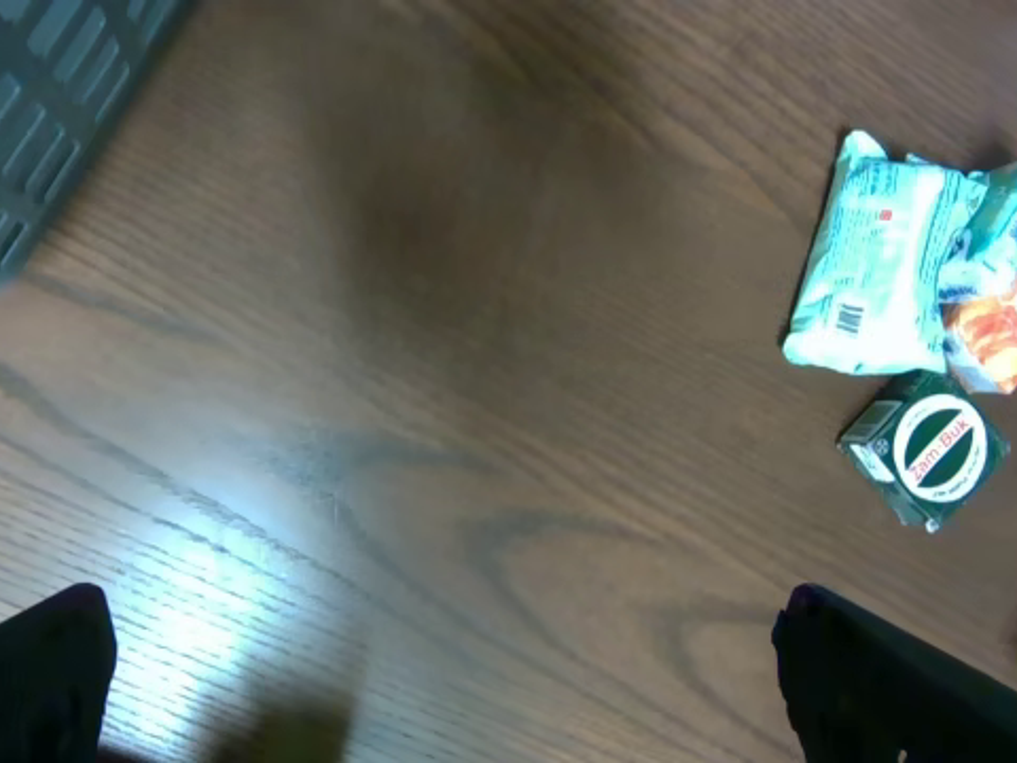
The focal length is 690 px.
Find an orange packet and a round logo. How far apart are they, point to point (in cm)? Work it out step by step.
Orange packet: pixel (1007, 329), depth ~ 35.2 cm
Round logo: pixel (939, 433), depth ~ 35.4 cm
Difference across the image ~ 6.3 cm
Depth difference = 35.4 - 35.2 = 0.2 cm
Total distance = sqrt(difference across the image**2 + depth difference**2) = sqrt(6.3**2 + 0.2**2) = 6.3 cm
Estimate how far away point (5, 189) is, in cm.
24.6
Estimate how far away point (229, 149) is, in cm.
32.1
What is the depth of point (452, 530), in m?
0.341
